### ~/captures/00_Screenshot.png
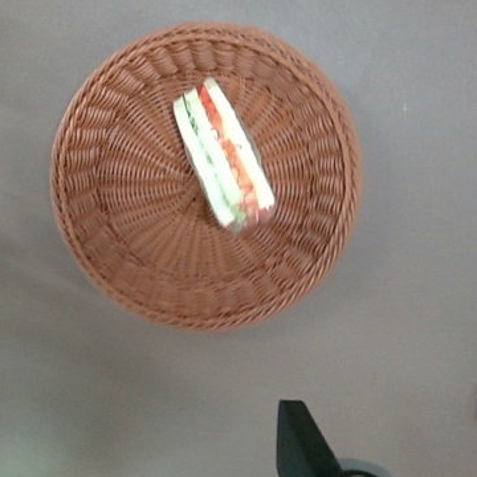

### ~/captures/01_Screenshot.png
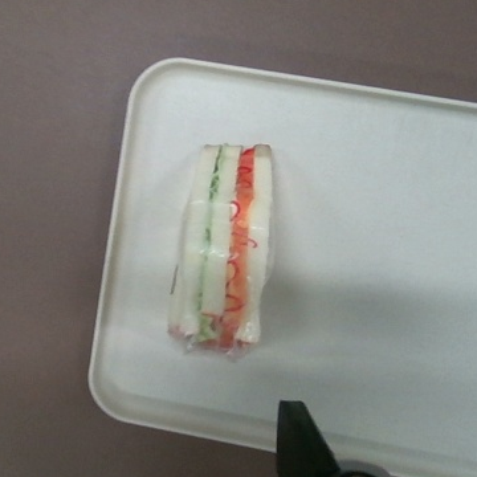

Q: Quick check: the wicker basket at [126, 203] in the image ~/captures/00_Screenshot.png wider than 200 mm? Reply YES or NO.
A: YES.
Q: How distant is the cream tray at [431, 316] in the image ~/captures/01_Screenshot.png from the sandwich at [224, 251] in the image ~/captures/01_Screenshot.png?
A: Around 172 mm.
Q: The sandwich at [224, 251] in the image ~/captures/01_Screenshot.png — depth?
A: Its depth is about 298 mm.
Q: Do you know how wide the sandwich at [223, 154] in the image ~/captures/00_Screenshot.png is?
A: 53 mm or so.
